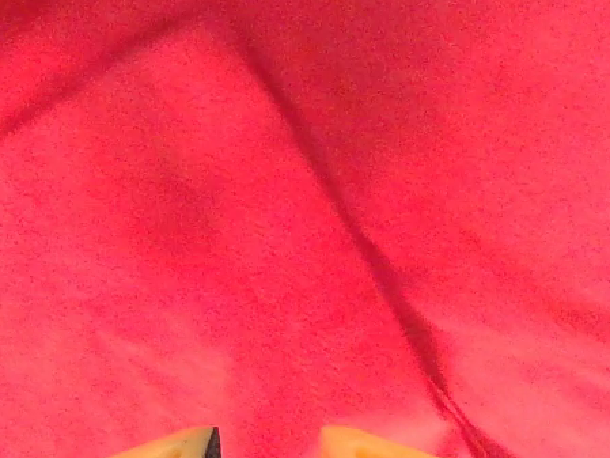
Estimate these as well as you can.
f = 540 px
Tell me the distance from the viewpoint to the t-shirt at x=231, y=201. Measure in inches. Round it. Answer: Approximately 4 inches.
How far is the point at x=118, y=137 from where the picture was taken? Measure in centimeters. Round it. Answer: 10 centimeters, roughly.
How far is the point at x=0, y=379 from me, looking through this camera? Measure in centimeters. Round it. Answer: 12 centimeters.
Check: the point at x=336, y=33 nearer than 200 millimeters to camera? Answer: yes
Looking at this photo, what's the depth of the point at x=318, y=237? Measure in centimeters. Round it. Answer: The depth is 12 centimeters.
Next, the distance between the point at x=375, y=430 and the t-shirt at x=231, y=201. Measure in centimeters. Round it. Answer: I get 7 centimeters.
